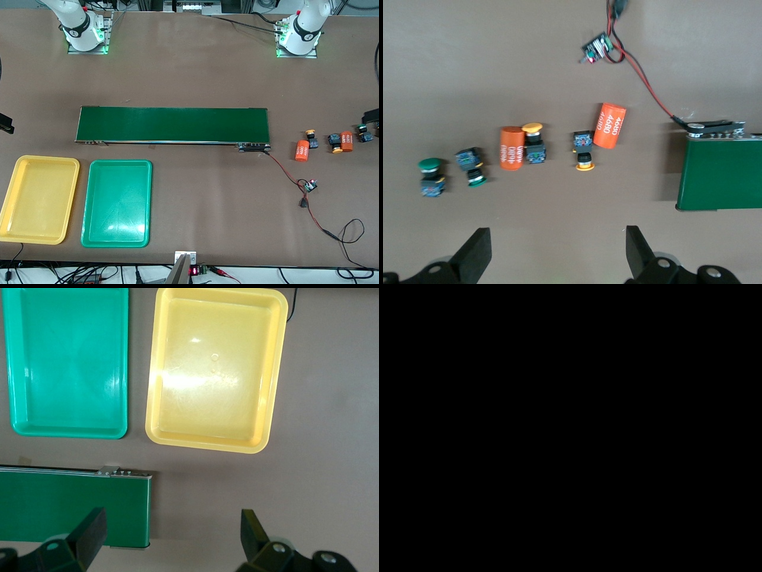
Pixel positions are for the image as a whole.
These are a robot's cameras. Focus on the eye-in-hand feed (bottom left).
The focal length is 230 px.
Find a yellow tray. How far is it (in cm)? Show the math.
Location: (213, 367)
Edge pixels: (150, 359), (278, 373)
Span in pixels = sqrt((278 - 150)**2 + (373 - 359)**2) = 129 px
Real span ~ 26.5 cm
Depth = focal length * real span / span in pixels = 230 * 26.5 / 129 = 47.2 cm
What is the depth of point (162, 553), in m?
0.556
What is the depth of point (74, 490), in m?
0.462
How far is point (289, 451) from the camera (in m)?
0.521
